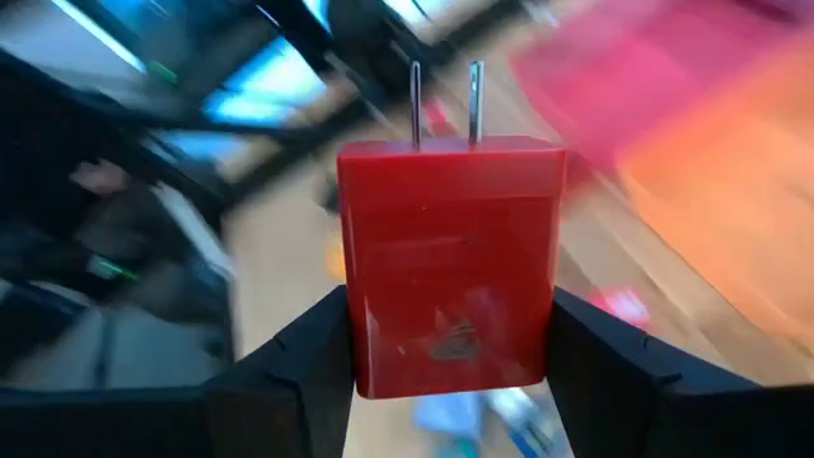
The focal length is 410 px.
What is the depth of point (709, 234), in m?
0.360
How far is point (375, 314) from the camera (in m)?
0.085
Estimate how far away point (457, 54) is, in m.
0.619
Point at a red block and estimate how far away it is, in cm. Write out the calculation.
Position in the image: (448, 260)
Edge pixels: (343, 235), (557, 219)
Size in pixels = √((557 − 343)² + (235 − 219)²) = 215 px
Physical size ≈ 4.3 cm
Depth = focal length × physical size ÷ size in pixels = 410 × 4.3 ÷ 215 = 8.2 cm
